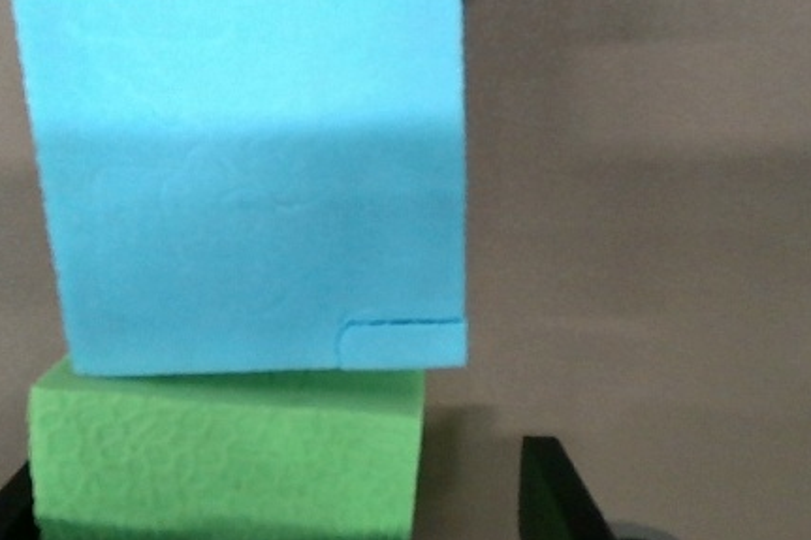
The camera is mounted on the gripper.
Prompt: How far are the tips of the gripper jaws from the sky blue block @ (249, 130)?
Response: Approx. 0.096 meters.

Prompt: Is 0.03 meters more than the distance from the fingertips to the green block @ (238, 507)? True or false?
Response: False.

